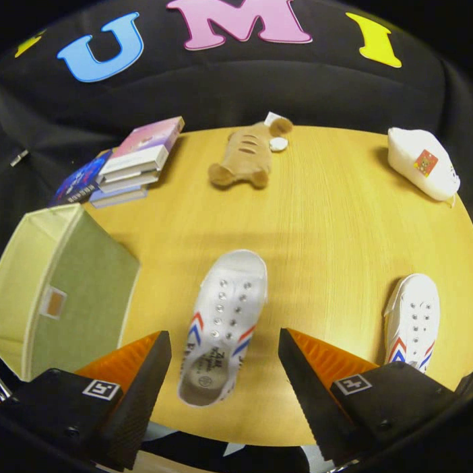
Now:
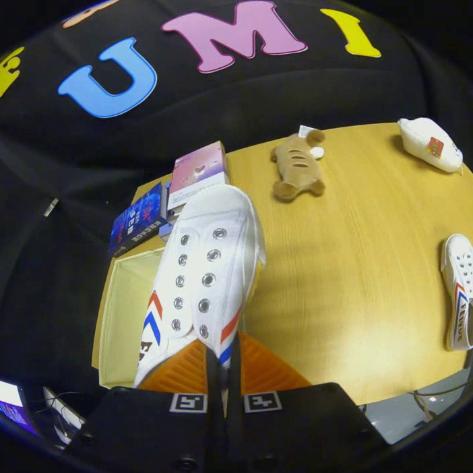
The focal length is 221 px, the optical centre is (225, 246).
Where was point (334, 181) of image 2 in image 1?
[285, 177]
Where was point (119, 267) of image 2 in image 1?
[28, 220]
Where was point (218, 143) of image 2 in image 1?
[178, 119]
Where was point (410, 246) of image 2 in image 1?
[351, 271]
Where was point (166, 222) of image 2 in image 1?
[97, 190]
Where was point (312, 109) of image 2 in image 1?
[299, 103]
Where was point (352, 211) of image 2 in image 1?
[291, 214]
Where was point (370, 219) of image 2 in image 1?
[310, 227]
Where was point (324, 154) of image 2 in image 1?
[286, 148]
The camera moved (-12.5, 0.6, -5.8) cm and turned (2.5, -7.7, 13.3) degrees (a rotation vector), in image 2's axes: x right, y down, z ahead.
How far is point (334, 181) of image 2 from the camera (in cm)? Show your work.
Match in image 1: (285, 177)
Lens distortion: too large to triangulate
Estimated depth ≈ 47.2 cm
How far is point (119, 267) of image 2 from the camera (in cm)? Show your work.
Match in image 1: (28, 220)
Lens distortion: too large to triangulate
Estimated depth ≈ 38.6 cm
